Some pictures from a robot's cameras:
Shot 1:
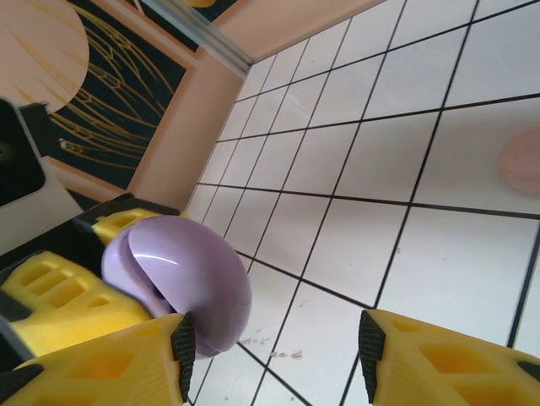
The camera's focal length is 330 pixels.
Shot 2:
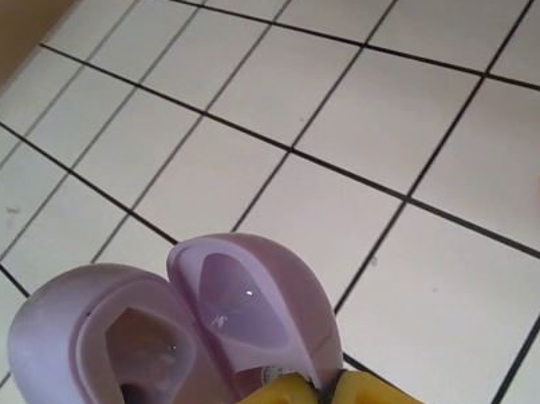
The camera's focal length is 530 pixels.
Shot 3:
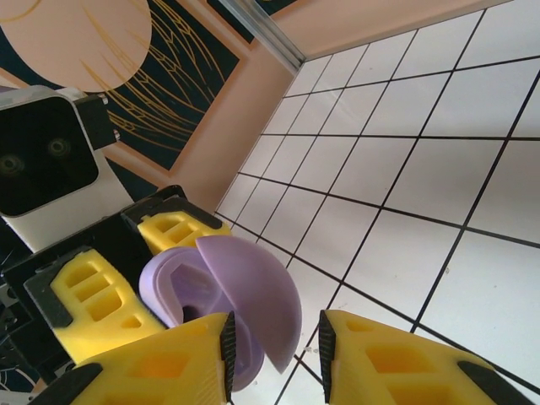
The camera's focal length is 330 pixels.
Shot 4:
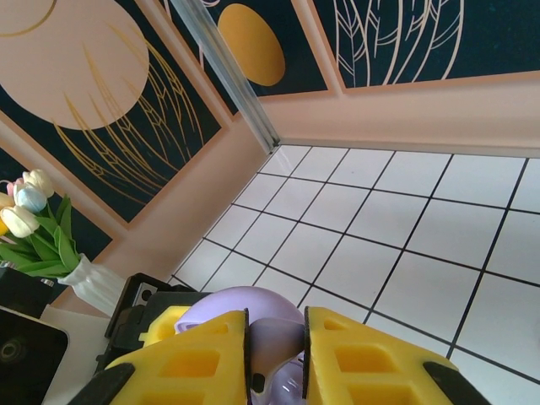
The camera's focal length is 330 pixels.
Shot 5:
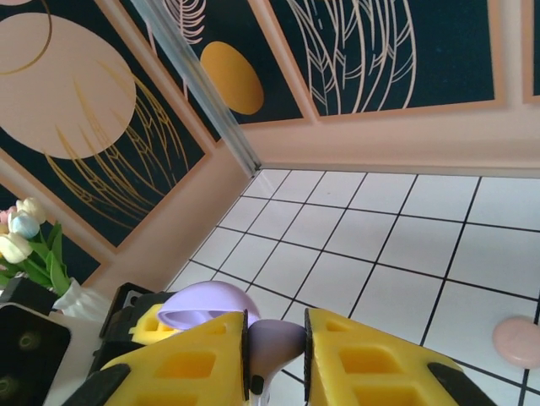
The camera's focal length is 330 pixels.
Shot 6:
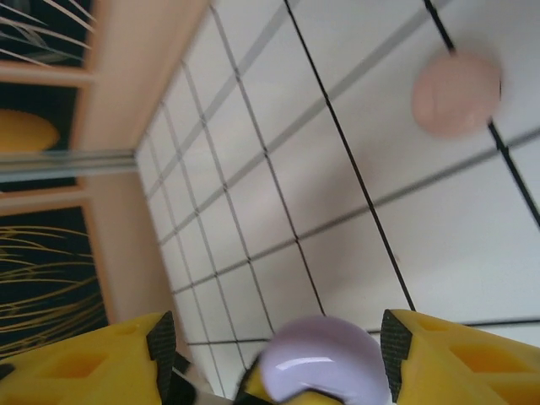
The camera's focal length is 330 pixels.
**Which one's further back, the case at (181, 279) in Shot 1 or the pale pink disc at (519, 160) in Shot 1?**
pale pink disc

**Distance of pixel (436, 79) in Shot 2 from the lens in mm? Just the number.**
352

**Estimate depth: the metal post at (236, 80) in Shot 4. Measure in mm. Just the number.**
777

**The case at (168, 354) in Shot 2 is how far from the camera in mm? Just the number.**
85

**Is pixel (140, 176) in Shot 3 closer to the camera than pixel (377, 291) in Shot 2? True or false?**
False

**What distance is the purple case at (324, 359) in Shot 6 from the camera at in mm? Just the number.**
114

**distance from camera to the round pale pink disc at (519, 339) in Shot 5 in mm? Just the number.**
340

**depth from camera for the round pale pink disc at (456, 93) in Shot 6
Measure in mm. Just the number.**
190

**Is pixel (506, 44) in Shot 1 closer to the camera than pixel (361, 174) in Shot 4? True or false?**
True

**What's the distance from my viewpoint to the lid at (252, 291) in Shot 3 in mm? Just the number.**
98

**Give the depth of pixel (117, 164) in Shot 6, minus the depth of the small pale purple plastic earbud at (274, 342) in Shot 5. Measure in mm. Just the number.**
658

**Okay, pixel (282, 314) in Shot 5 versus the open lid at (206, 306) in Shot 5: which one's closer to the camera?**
open lid at (206, 306) in Shot 5

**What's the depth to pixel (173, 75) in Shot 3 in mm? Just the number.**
707

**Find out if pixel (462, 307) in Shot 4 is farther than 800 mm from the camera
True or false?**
False

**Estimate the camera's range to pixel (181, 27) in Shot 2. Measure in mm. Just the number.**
520

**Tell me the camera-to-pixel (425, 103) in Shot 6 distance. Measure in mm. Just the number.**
205

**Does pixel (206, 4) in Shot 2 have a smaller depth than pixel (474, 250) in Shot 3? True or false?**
False

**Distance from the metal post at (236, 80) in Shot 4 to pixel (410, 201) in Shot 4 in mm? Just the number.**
486

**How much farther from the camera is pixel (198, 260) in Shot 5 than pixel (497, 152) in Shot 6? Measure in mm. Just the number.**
532

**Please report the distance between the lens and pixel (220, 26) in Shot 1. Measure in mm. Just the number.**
735

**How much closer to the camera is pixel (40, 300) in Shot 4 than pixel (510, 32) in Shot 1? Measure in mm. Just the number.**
160

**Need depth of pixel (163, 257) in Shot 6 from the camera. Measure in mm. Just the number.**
661

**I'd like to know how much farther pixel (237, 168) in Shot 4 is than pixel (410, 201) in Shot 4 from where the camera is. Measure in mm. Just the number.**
327

